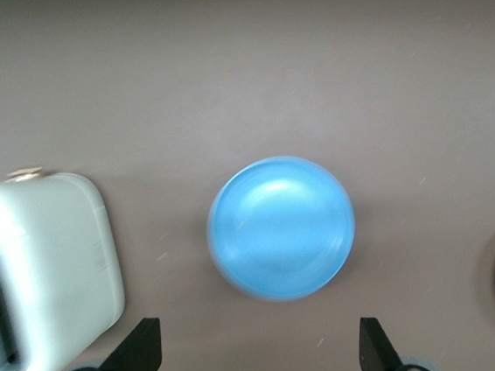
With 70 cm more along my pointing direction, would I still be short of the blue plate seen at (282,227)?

no

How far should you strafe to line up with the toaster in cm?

left: 23.4 cm

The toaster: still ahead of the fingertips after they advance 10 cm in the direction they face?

yes

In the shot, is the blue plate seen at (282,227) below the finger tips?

no

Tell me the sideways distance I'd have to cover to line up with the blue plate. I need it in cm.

right: 0.9 cm

